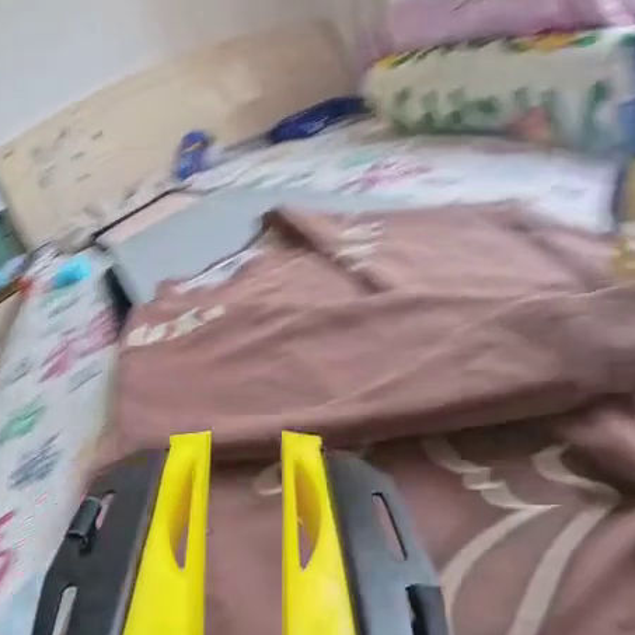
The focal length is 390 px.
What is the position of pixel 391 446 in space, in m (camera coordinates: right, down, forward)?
(0.052, 0.084, 0.257)

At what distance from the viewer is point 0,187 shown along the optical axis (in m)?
1.787

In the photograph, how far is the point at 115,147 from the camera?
202.4 cm

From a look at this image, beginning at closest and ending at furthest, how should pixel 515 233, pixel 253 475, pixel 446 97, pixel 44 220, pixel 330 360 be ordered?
pixel 253 475
pixel 330 360
pixel 515 233
pixel 446 97
pixel 44 220

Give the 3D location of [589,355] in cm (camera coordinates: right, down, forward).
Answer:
(19.9, 1.5, 25.6)

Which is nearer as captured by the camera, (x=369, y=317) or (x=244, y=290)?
(x=369, y=317)

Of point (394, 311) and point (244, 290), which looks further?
point (244, 290)

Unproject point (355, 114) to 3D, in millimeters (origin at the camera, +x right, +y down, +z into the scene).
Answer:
(245, -1158, 2164)

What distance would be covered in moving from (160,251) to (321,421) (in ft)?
2.809

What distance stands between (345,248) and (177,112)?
6.876 feet

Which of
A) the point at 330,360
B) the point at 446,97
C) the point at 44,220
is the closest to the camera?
the point at 330,360

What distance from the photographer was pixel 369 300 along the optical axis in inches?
16.98

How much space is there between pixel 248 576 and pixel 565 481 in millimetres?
196

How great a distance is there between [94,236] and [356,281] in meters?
1.585

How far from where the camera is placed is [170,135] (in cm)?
214.3

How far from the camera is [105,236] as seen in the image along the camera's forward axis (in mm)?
1566

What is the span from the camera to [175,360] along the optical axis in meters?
0.433

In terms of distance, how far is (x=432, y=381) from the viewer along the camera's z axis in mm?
282

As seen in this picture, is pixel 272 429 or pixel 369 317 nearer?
pixel 272 429

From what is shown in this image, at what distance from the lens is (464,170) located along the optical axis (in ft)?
2.854

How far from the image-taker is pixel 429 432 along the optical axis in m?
0.254

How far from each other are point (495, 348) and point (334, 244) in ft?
1.141

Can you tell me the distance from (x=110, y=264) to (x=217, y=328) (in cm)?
85.3
